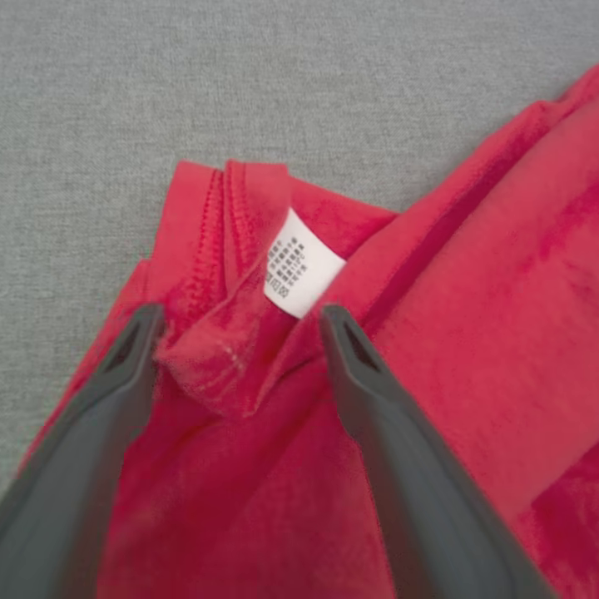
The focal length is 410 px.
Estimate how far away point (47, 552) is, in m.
0.053
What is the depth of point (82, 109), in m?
0.157
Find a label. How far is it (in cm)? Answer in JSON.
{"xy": [299, 265], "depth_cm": 12.1}
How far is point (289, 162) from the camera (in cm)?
15.3
